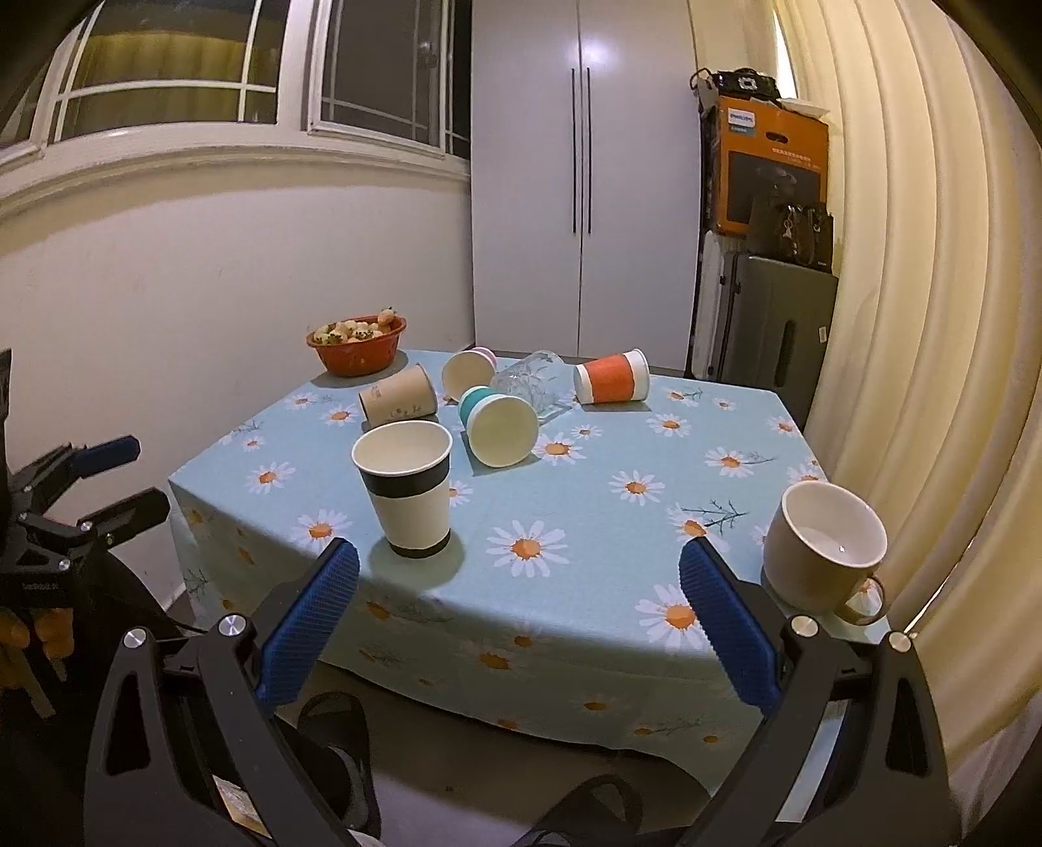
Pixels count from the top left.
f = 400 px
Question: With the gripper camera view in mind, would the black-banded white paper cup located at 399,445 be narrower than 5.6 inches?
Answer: Yes

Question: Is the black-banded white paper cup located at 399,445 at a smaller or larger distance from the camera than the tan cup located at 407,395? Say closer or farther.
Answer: closer

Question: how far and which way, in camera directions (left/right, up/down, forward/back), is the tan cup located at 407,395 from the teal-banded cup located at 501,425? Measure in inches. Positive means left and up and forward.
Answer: 4.6, 1.5, 3.0

